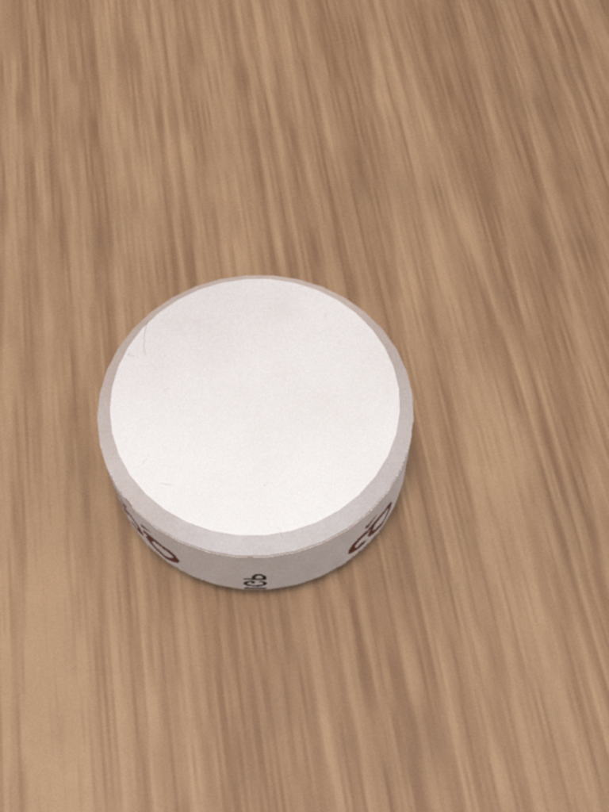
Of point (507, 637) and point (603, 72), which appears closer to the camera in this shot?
point (507, 637)

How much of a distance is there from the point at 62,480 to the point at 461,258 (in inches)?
5.67

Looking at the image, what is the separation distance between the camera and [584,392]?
340 millimetres

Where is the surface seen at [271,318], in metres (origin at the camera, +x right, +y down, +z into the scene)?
(-0.009, -0.024, 0.311)

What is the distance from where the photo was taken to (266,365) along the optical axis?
0.304 meters

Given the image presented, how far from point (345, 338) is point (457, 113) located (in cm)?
12.4

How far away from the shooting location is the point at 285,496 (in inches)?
11.29

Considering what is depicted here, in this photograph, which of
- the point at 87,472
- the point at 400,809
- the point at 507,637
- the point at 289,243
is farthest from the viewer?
the point at 289,243

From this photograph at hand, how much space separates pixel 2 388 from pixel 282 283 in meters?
0.093

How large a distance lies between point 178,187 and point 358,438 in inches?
5.07

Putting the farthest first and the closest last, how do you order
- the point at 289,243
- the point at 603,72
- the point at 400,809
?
the point at 603,72, the point at 289,243, the point at 400,809

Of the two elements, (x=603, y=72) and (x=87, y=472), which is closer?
(x=87, y=472)

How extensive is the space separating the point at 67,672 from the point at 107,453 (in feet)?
0.197

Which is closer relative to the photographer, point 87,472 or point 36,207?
point 87,472

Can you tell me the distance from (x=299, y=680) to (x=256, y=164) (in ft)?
0.575

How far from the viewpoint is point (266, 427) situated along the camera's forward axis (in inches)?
11.65

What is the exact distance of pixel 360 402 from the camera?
0.299 meters

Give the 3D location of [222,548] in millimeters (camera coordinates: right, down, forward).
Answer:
(-21, 36, 284)

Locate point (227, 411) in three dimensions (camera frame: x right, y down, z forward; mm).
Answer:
(-20, 1, 298)

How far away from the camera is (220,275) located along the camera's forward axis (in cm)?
36.0

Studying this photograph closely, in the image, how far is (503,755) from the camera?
29.1 cm

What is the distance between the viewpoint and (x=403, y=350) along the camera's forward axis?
0.347 m

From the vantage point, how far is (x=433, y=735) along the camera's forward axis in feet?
0.963
